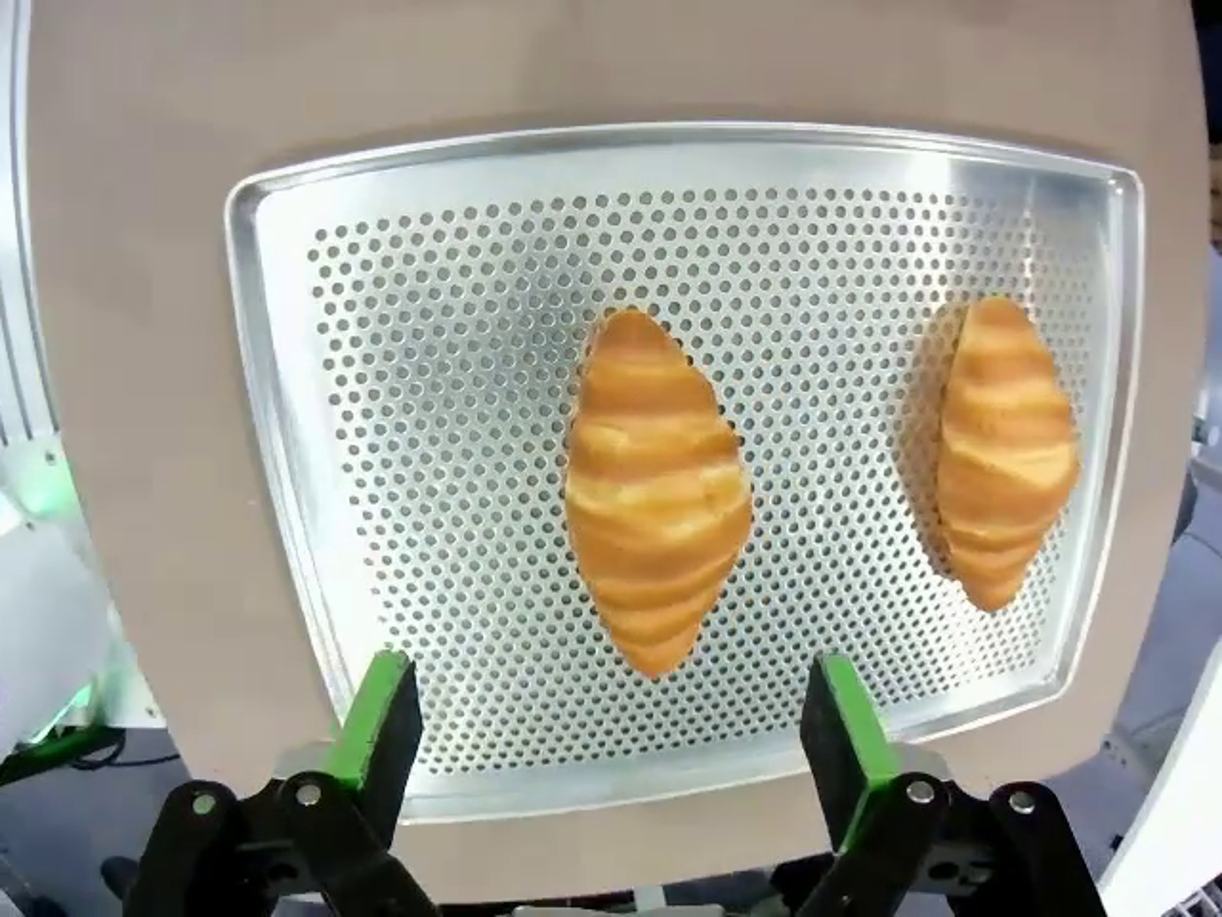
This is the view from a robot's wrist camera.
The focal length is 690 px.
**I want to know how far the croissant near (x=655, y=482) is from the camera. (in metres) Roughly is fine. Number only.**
0.23

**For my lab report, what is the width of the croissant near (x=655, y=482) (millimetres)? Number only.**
65

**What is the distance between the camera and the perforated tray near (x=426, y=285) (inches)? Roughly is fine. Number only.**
9

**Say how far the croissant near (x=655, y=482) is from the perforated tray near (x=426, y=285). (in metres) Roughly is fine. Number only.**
0.11

